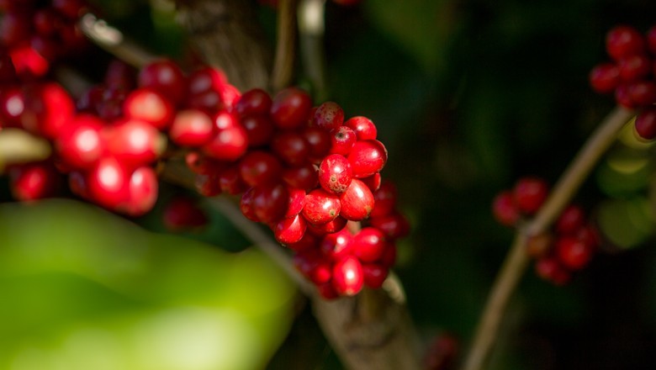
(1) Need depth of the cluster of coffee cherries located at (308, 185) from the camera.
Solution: 30.4 centimetres
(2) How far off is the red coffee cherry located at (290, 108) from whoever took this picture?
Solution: 30.6 centimetres
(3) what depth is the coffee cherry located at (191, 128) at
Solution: 30.3 centimetres
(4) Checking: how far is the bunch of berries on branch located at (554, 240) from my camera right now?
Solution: 42.6 centimetres
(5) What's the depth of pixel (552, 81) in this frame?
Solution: 56.5 centimetres
